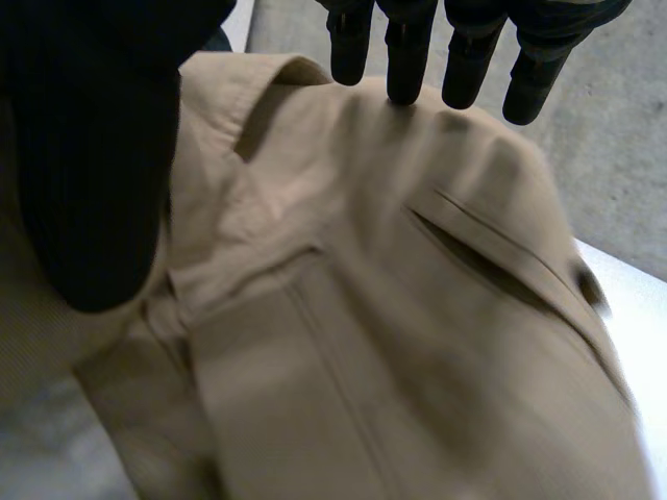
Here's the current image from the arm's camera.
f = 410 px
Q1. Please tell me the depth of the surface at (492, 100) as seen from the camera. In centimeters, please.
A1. approx. 51.4cm

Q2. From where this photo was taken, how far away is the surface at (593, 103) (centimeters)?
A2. approx. 44.3cm

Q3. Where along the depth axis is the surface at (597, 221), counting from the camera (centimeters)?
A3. approx. 45.5cm

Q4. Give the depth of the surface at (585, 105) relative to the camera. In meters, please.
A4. approx. 0.448m

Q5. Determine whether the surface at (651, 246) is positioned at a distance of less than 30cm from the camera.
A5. no

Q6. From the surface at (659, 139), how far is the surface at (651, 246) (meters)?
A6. approx. 0.110m

